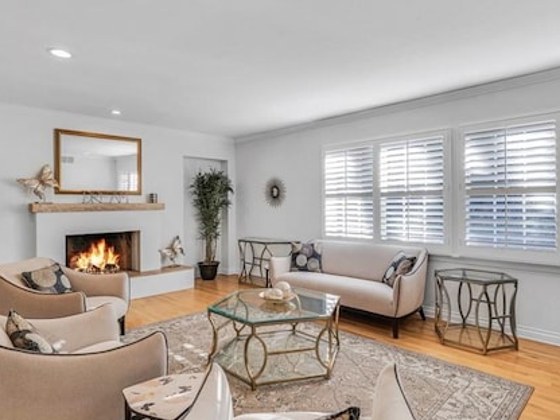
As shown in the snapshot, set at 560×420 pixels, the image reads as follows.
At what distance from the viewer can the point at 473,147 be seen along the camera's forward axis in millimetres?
3861

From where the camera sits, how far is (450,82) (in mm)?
3663

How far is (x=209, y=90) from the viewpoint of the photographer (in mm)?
3964

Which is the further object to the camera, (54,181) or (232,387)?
(54,181)

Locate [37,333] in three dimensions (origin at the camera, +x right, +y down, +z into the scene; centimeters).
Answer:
(-135, 68, 215)

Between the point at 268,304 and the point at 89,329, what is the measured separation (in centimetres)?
134

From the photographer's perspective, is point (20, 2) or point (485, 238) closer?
point (20, 2)

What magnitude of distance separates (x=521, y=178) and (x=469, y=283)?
3.81 ft

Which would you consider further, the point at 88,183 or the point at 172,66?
the point at 88,183

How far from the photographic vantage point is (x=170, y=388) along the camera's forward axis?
1897mm

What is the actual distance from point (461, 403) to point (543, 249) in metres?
1.86

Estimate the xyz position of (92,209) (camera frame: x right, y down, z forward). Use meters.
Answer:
(-2.53, -0.02, 5.13)

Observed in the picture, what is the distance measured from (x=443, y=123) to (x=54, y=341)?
4115 mm

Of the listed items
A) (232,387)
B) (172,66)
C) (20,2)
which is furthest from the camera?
(172,66)

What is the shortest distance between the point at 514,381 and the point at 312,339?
5.46 ft

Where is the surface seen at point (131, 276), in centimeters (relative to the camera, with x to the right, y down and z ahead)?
(-209, 93, 536)

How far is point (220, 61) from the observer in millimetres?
3117

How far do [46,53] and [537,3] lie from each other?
355 cm

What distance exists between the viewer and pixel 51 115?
193 inches

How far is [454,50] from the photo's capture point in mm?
2852

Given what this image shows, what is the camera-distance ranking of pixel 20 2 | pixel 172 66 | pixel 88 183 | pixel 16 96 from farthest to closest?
pixel 88 183
pixel 16 96
pixel 172 66
pixel 20 2

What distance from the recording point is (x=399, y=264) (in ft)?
13.2

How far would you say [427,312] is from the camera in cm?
433
